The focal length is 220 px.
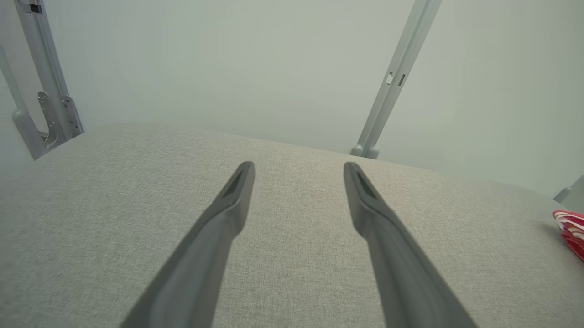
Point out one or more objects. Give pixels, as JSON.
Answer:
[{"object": "garment", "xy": [570, 228]}]

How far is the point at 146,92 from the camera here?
0.622 metres

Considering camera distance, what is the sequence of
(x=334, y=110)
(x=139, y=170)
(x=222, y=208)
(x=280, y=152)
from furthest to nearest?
(x=334, y=110), (x=280, y=152), (x=139, y=170), (x=222, y=208)

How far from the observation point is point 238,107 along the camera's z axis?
65.2 cm

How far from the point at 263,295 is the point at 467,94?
754mm

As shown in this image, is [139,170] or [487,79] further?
[487,79]

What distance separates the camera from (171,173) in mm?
302

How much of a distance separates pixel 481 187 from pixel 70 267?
2.143 ft

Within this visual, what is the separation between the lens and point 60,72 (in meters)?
0.595

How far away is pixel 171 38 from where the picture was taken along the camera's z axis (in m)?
0.543

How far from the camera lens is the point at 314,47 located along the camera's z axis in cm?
56.1

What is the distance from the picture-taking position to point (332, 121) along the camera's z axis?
68.1cm

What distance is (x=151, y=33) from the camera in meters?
0.534

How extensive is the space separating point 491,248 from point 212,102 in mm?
676

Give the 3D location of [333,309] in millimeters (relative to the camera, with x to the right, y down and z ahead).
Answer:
(38, 138, 202)

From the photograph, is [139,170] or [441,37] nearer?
[139,170]

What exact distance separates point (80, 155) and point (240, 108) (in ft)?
1.331

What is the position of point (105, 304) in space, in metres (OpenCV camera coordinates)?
(-0.149, 0.117, 0.170)
